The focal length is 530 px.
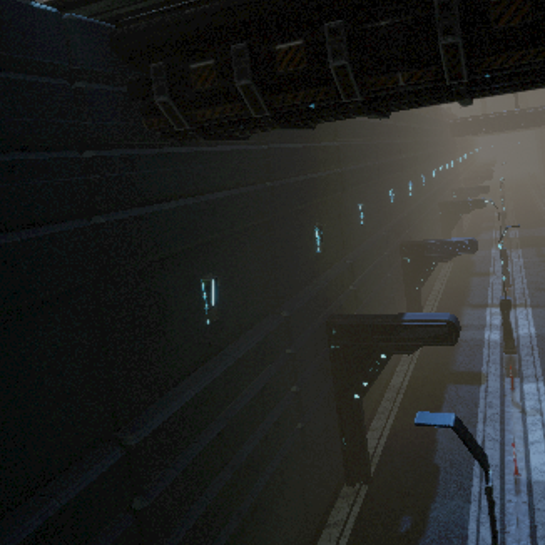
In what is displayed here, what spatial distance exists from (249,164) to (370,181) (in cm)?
1127

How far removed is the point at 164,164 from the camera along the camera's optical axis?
8703mm

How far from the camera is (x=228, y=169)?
1070 cm

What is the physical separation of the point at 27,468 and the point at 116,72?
532 cm

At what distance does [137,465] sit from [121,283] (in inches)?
102

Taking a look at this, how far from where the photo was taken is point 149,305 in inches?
341

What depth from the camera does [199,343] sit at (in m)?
10.0

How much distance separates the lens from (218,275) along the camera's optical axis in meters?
10.7

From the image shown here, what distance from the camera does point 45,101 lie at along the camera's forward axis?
6.43 metres

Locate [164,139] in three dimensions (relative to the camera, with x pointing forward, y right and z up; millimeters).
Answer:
(8586, -1782, 2227)

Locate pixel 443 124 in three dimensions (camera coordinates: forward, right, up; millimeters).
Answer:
(51718, 17089, 14970)

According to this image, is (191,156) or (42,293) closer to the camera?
(42,293)

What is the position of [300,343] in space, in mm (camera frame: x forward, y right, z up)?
(14036, 696, -1694)

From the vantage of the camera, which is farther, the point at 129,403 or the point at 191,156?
the point at 191,156

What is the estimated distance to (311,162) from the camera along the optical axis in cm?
1534

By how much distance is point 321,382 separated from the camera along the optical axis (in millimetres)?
15274

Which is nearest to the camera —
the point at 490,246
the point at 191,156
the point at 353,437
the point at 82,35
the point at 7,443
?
the point at 7,443

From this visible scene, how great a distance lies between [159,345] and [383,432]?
12.6 meters

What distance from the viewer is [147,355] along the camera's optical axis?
28.3 ft

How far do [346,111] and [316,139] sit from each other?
338 inches

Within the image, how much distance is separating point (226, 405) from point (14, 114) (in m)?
6.48

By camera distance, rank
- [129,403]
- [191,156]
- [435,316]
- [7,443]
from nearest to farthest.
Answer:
[7,443] → [129,403] → [191,156] → [435,316]

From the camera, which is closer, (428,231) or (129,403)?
(129,403)
